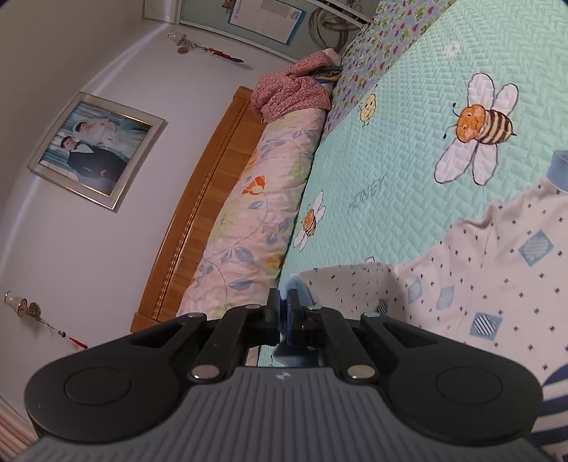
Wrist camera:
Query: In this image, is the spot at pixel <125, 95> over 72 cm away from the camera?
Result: yes
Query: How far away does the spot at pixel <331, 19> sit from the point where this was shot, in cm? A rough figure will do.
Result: 164 cm
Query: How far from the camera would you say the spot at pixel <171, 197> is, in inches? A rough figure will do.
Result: 60 in
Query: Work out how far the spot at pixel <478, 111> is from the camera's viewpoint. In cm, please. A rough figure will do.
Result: 26 cm
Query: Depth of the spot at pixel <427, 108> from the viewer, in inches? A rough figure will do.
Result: 15 in
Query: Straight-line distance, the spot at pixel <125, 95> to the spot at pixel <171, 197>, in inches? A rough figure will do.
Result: 39 in
